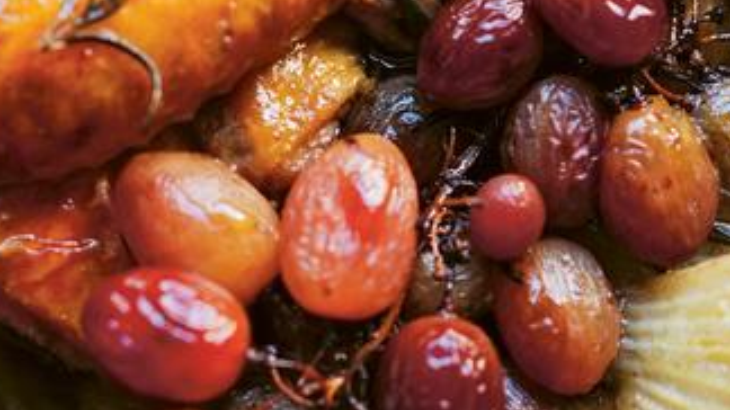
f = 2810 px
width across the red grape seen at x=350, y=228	1.6 cm.
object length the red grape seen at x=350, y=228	2.3 cm.
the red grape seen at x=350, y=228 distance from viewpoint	33.7 cm.
